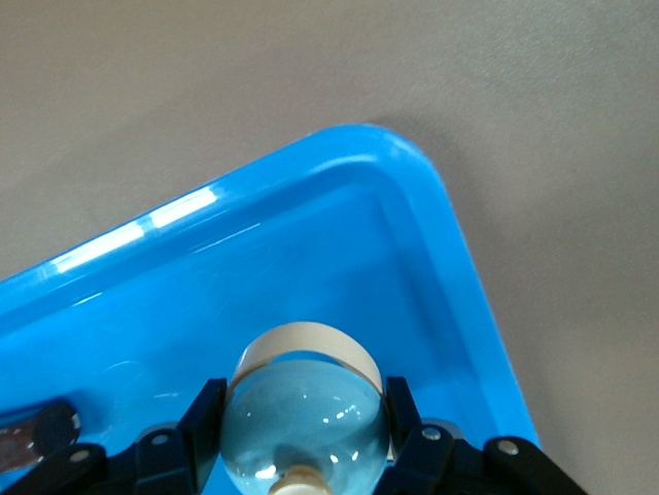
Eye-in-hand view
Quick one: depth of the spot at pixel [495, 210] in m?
0.178

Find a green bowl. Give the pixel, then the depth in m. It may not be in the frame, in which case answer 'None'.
None

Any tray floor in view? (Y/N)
Y

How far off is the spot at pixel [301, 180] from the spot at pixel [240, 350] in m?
0.100

